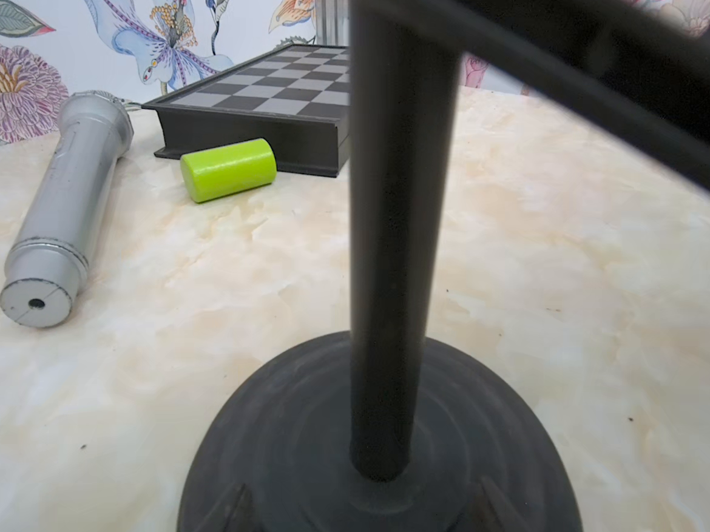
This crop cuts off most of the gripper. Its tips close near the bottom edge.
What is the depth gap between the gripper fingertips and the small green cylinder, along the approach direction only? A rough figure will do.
21 cm
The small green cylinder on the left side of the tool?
yes
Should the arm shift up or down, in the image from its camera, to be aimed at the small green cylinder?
up
